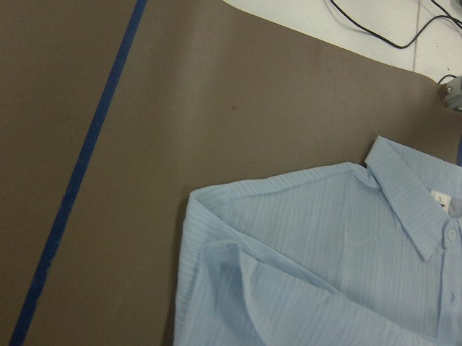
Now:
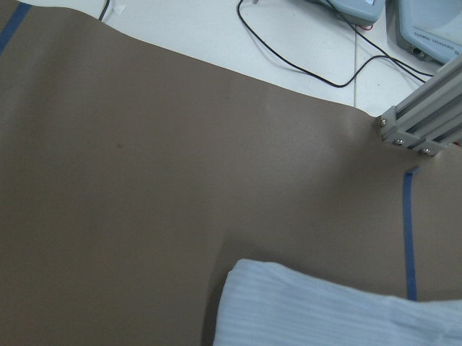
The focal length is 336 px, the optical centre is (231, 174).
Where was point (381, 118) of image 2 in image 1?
[446, 86]
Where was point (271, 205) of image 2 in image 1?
[351, 160]
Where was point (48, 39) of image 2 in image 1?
[170, 11]
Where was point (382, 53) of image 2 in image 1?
[444, 13]
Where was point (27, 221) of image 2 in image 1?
[174, 166]
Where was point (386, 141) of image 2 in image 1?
[449, 107]
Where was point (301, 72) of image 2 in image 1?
[366, 33]
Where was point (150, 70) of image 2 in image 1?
[253, 40]
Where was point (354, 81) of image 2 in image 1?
[415, 42]
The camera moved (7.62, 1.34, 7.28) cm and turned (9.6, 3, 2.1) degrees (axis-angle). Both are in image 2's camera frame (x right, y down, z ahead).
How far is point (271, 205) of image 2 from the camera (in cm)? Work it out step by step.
Match in image 1: (351, 160)
Lens distortion: small
Without the rotation = (351, 160) rotated by (-9.6, -3, -2.1) degrees = (333, 212)
Parallax in x = 333 - 271 = 62 px
Pixels from centre = 333 - 231 = 102 px
Depth = (focal length * move right - pixels from centre * move ahead) / parallax = (336 * 7.62 - 102 * 7.28) / 62 = (2560.32 - 742.56) / 62 = 1817.76 / 62 = 29.3 cm
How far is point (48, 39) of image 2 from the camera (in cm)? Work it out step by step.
Match in image 1: (170, 11)
Lens distortion: small
Without the rotation = (170, 11) rotated by (-9.6, -3, -2.1) degrees = (151, 77)
Parallax in x = 151 - 48 = 103 px
Pixels from centre = 151 - 231 = -80 px
Depth = (focal length * move right - pixels from centre * move ahead) / parallax = (336 * 7.62 - (-80) * 7.28) / 103 = (2560.32 - (-582.4)) / 103 = 3142.72 / 103 = 30.5 cm
